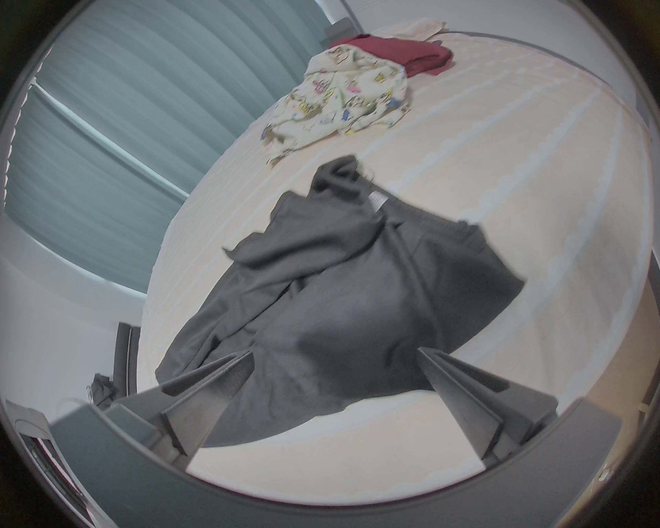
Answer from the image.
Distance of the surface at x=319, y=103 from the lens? 27.5 centimeters
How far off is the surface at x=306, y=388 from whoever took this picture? 12.4 centimeters
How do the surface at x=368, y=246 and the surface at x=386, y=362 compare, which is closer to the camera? the surface at x=386, y=362
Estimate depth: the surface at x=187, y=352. 23.4 centimeters
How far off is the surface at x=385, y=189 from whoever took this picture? 17.2 centimeters
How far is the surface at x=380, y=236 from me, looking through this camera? 14.0 centimeters
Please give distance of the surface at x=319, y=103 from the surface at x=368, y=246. 33.1 centimeters
